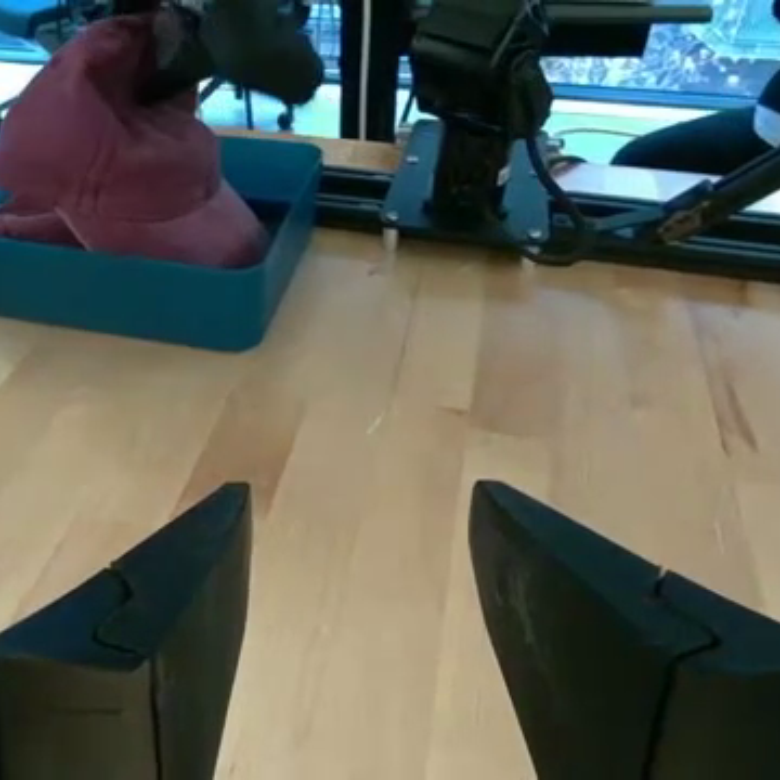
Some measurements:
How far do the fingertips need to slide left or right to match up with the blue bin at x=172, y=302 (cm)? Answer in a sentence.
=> In the left-right direction, the blue bin at x=172, y=302 is displaced from the claw by 9.1 centimetres left.
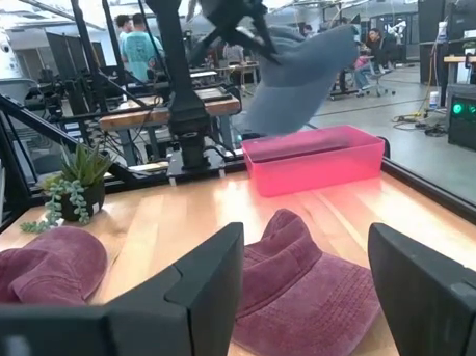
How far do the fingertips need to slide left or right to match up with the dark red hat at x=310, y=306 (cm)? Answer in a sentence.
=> In the left-right direction, the dark red hat at x=310, y=306 is displaced from the claw by 2.0 centimetres right.
